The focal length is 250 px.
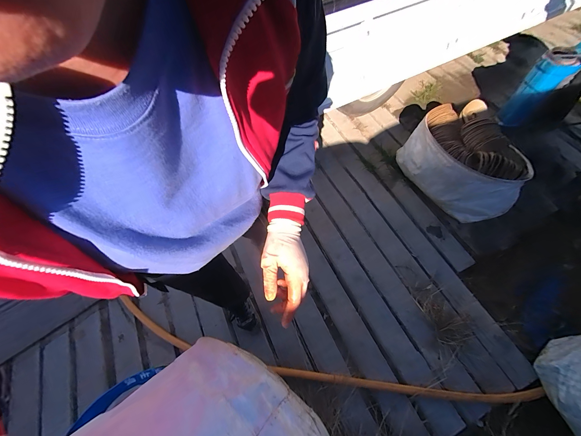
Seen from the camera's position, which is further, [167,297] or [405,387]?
[167,297]

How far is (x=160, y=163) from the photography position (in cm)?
17.8

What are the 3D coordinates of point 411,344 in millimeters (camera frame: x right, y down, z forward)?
(547, 575, 1112)

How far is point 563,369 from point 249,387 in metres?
1.31

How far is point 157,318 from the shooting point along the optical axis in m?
1.19

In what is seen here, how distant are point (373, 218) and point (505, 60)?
1767 millimetres

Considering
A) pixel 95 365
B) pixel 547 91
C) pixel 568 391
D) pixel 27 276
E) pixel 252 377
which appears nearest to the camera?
pixel 27 276

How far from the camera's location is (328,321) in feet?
3.86

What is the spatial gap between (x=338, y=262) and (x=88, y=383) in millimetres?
1258

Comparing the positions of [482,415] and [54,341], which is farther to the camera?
[54,341]

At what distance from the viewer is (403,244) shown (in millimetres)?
1353

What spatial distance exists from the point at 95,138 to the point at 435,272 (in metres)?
1.45

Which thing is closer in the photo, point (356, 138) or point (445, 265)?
point (445, 265)

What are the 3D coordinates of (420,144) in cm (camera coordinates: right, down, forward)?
(72.3, -40.9, 136.6)

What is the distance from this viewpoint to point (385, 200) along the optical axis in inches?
57.80

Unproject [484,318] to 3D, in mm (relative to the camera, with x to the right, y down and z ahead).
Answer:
(919, 478, 1163)

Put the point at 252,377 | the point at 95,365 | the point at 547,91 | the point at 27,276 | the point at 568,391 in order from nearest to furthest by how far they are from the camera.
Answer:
the point at 27,276
the point at 252,377
the point at 568,391
the point at 95,365
the point at 547,91

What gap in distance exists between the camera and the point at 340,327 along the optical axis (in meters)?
1.16

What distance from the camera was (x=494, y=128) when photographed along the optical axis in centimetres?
112.4

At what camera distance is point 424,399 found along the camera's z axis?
3.296ft

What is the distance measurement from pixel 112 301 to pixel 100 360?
0.26 m

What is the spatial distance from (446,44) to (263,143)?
181.1 cm

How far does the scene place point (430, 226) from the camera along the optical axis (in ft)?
4.52
